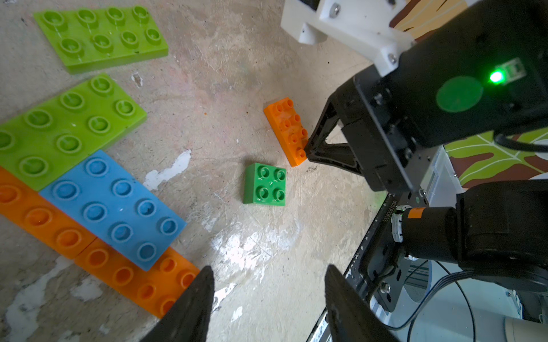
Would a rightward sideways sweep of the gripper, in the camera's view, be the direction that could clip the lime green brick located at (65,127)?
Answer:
no
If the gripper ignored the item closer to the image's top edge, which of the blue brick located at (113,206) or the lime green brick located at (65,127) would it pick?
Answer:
the blue brick
